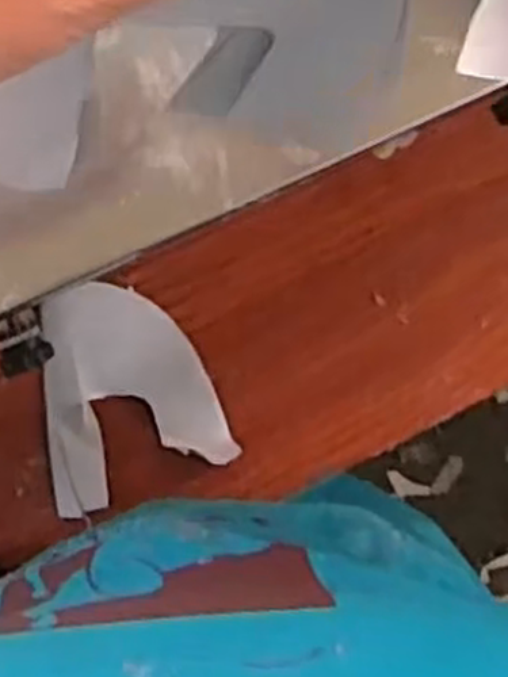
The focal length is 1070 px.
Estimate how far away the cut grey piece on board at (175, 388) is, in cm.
59.6
